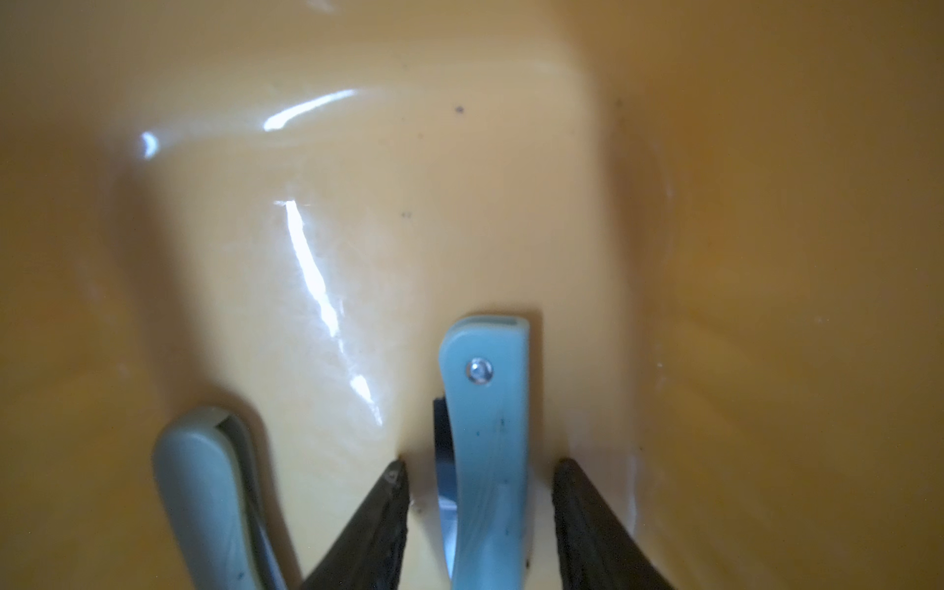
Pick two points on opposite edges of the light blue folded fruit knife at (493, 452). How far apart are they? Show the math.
Actual size ≈ 1.8 cm
Opposite edges: (454, 452), (527, 452)
Size in the image = 527 - 454 = 73 px
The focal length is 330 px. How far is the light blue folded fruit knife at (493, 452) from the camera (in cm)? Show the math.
Depth = focal length * actual size / size in the image = 330 * 1.8 / 73 = 8.1 cm
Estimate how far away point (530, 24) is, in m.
0.072
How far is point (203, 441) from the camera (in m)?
0.084
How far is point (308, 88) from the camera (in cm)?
7.4
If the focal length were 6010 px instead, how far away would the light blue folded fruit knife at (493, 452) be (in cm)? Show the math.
Depth = focal length * actual size / size in the image = 6010 * 1.8 / 73 = 148.2 cm
